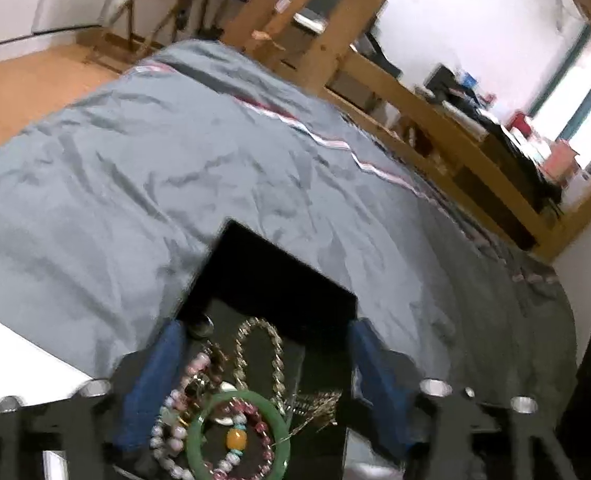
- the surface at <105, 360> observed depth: 15.9 centimeters
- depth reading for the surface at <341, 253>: 36.2 centimeters
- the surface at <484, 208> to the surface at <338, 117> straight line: 76.1 centimeters
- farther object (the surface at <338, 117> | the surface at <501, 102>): the surface at <501, 102>
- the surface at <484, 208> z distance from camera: 104.8 centimeters
